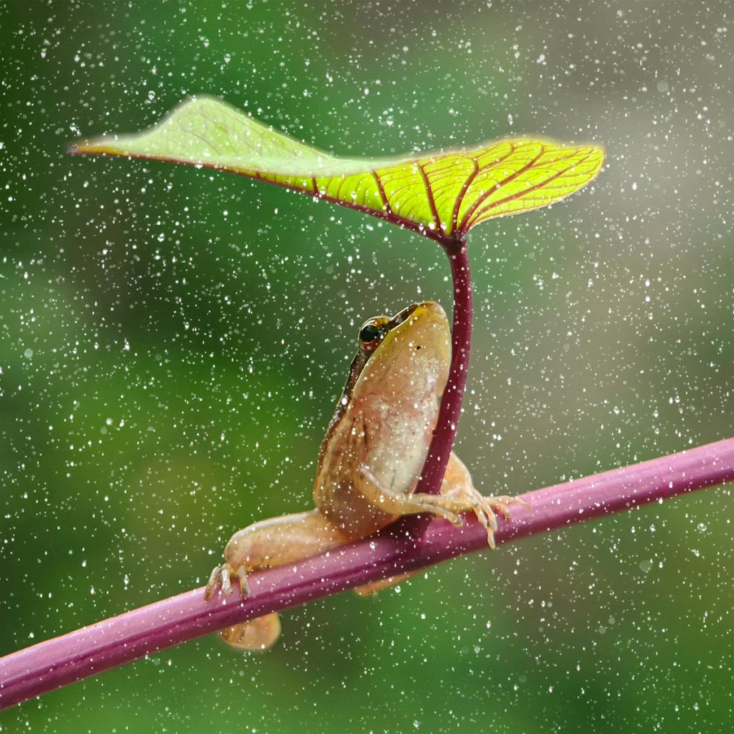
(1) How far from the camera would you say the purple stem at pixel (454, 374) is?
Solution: about 22.4 cm
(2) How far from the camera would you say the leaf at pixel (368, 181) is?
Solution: about 21.4 cm
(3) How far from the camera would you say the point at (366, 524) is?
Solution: about 28.0 cm
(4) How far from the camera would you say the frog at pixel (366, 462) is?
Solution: about 29.0 cm
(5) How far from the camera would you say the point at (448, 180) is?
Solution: about 21.6 cm
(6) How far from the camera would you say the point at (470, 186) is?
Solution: about 21.9 cm
